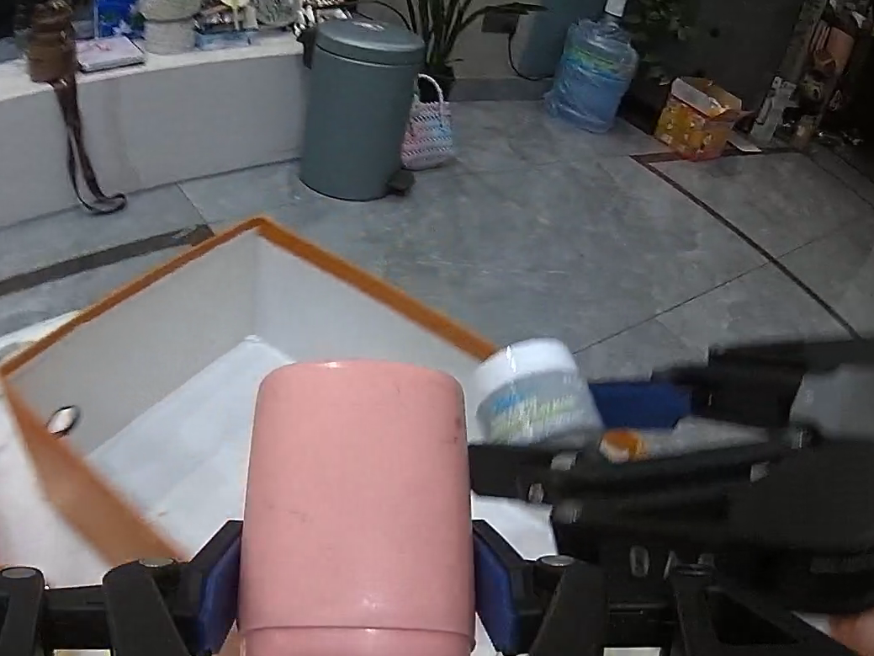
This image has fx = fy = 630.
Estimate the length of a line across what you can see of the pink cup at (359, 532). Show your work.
True span ≈ 4.7 cm
Edges: (243, 537), (471, 528)
Apparent span = √((471 − 243)² + (537 − 528)²) = 228 px
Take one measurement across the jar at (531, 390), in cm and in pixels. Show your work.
True span ≈ 3.4 cm
Edges: (479, 401), (585, 379)
Apparent span = √((585 − 479)² + (401 − 379)²) = 108 px
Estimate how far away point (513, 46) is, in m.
1.985
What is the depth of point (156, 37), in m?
1.220
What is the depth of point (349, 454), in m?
0.123
